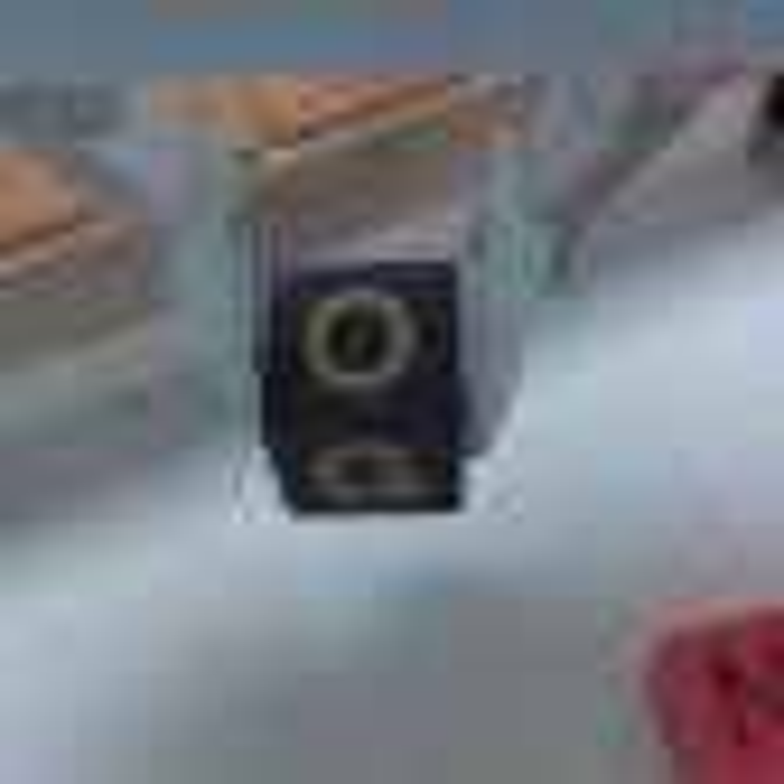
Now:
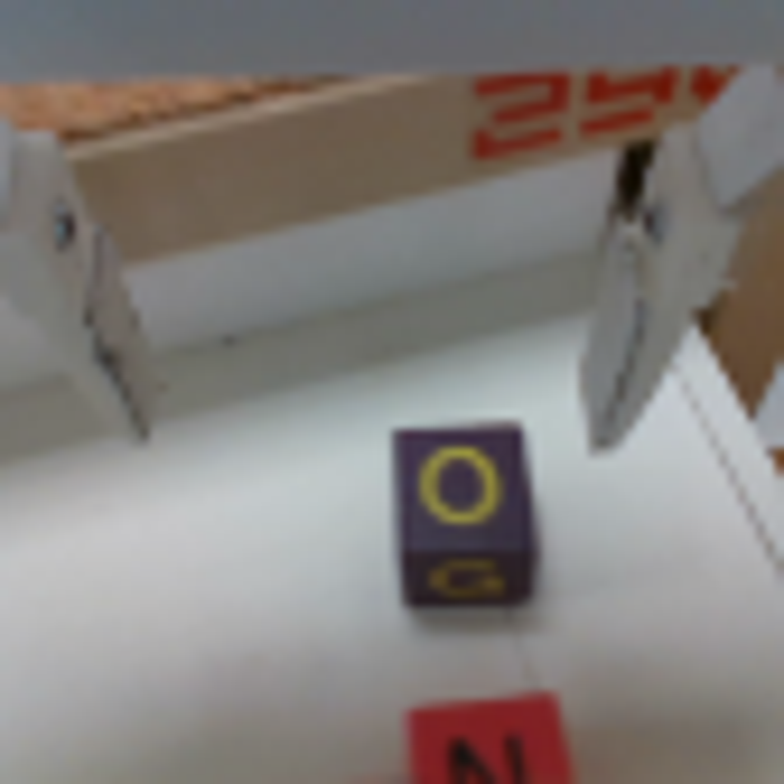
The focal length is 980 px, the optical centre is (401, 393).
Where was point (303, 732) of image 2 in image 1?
[543, 663]
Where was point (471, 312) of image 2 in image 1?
[623, 245]
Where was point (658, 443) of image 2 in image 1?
out of view
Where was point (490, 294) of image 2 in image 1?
[639, 225]
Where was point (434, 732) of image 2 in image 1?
[696, 653]
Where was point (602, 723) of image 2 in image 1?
out of view
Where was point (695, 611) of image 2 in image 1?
out of view
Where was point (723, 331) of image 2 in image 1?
out of view
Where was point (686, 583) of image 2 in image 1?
out of view
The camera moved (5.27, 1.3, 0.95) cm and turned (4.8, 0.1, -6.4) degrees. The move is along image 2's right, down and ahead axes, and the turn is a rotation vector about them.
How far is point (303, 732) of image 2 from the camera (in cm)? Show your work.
Same point in image 1: (543, 663)
Lens distortion: small
Without the rotation = (543, 663) rotated by (-4.8, -0.1, 6.4) degrees = (509, 768)
Parallax in x = 509 - 303 = 206 px
Pixels from centre = 509 - 401 = 108 px
Depth = (focal length × move right - pixels from centre × move ahead) / parallax = (980 × 5.27 - 108 × 0.95) / 206 = (5164.6 - 102.6) / 206 = 5062 / 206 = 24.6 cm
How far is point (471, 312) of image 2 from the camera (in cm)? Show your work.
Same point in image 1: (623, 245)
Lens distortion: small
Without the rotation = (623, 245) rotated by (-4.8, -0.1, 6.4) degrees = (630, 353)
Parallax in x = 630 - 471 = 159 px
Pixels from centre = 630 - 401 = 229 px
Depth = (focal length × move right - pixels from centre × move ahead) / parallax = (980 × 5.27 - 229 × 0.95) / 159 = (5164.6 - 217.55) / 159 = 4947.05 / 159 = 31.1 cm
